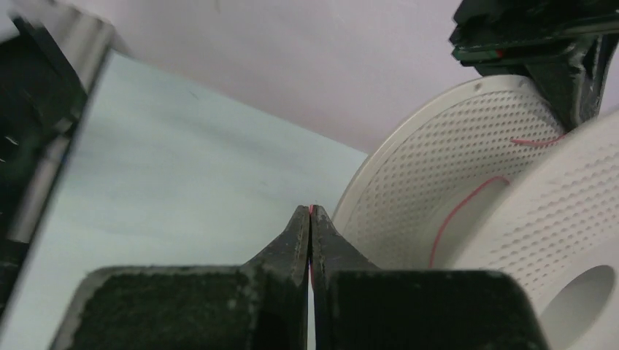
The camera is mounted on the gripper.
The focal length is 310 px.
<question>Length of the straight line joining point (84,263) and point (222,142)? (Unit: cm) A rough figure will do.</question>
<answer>24cm</answer>
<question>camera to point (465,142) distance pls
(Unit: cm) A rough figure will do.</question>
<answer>16cm</answer>
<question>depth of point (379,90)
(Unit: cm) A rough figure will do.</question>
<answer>67cm</answer>
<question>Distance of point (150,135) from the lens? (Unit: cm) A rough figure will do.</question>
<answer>40cm</answer>
